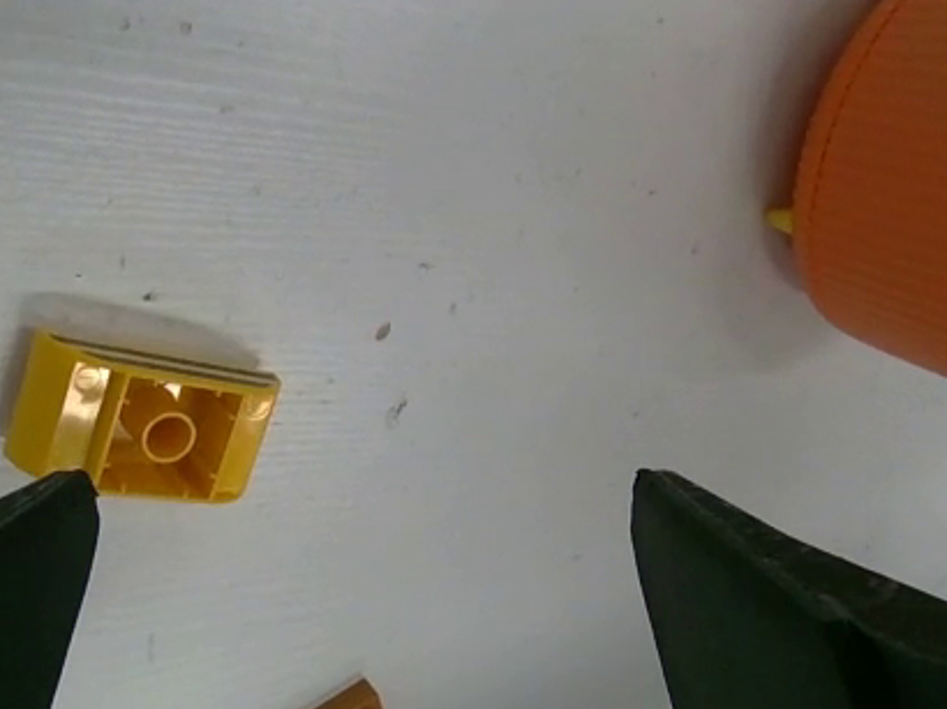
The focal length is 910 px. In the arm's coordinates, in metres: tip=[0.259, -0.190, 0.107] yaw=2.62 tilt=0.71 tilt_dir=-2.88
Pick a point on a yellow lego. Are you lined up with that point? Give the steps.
Yellow lego: at (142, 419)
Spot straight below the gripper: (163, 325)
Gap right in the picture ≈ -0.013 m
Gap up in the picture ≈ -0.015 m
Picture right, in the arm's axes = (cos(yaw), sin(yaw)) = (cos(2.62), sin(2.62)) = (-0.867, 0.498)
Picture up, in the arm's axes = (-sin(yaw), cos(yaw)) = (-0.498, -0.867)
Move = gap right × picture right + gap up × picture up = -0.013 × (-0.867, 0.498) + (-0.015) × (-0.498, -0.867) = (0.019, 0.007) m
Target = tip + move = (0.259, -0.190) + (0.019, 0.007) = (0.278, -0.183) m
Distance to move = √(0.019² + 0.007²) = 0.02025 m
Lined up (within 0.02 m)? 0.02025 ≥ 0.02, so no
